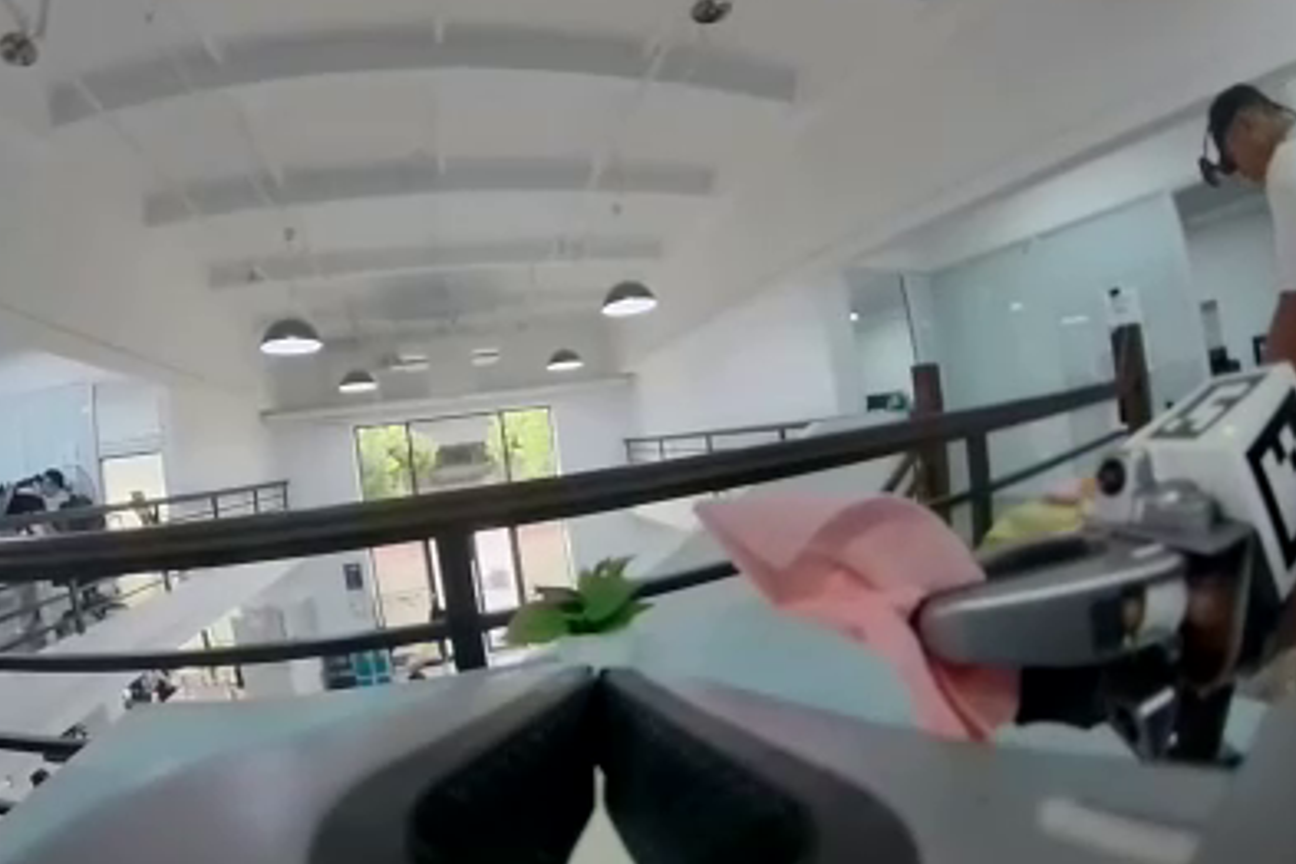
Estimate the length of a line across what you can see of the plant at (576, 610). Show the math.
Actual size ≈ 17.0 cm
Endpoints: (508, 640), (639, 584)
Apparent size = sqrt((639 - 508)^2 + (640 - 584)^2) = 142 px
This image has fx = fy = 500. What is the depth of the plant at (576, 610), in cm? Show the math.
Depth = focal length * actual size / apparent size = 500 * 17.0 / 142 = 59.9 cm
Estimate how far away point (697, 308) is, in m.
6.04
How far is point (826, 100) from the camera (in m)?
3.73
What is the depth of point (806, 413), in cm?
470.9
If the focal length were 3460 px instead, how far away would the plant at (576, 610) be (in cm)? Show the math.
Depth = focal length * actual size / apparent size = 3460 * 17.0 / 142 = 414.2 cm
